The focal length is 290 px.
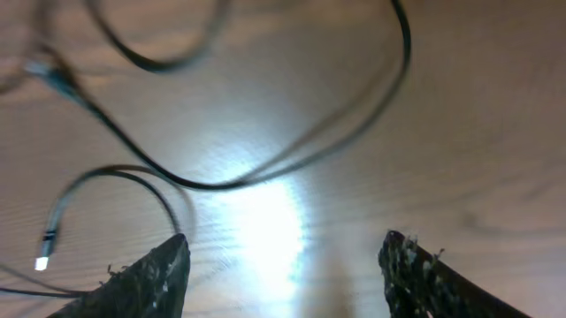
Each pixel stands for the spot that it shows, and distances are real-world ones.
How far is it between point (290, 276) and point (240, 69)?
19.6 centimetres

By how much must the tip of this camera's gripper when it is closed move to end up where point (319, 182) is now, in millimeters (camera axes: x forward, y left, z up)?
(148, -33, 14)

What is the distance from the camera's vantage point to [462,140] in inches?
9.03

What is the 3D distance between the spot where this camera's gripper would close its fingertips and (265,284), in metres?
0.208

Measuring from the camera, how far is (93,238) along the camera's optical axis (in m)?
0.264

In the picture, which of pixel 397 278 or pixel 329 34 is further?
pixel 329 34

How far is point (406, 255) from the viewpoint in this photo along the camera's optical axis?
0.074 metres

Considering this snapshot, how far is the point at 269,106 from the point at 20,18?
185 millimetres

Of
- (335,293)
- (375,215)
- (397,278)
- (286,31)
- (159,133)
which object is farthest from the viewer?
(335,293)

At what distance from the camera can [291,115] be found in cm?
22.3

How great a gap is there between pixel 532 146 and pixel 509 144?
19mm

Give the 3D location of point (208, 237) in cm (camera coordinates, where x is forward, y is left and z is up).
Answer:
(26.3, 6.6, -7.3)

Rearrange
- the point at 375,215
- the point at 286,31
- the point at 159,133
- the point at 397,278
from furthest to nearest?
the point at 375,215 > the point at 159,133 > the point at 286,31 > the point at 397,278

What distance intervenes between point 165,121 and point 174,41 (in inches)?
2.39

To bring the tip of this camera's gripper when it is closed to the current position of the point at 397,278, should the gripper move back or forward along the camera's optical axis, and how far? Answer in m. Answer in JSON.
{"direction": "back", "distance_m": 0.019}

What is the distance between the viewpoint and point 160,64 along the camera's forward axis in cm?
21.1

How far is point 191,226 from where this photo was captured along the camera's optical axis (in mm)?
259

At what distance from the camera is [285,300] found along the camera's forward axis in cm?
28.9

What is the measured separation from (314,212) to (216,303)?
5.64 inches

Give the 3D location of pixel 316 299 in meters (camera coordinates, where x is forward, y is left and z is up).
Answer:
(0.288, -0.036, -0.142)

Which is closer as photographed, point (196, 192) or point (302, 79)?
point (302, 79)

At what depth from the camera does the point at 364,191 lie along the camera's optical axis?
9.67 inches

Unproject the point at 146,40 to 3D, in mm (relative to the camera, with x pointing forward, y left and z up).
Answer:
(205, 97, 85)

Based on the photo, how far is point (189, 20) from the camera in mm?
201

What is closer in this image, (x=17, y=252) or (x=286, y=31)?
(x=286, y=31)

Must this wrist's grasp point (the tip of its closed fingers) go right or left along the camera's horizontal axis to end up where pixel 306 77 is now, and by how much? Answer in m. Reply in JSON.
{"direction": "right", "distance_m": 0.020}

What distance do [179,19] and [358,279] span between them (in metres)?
0.273
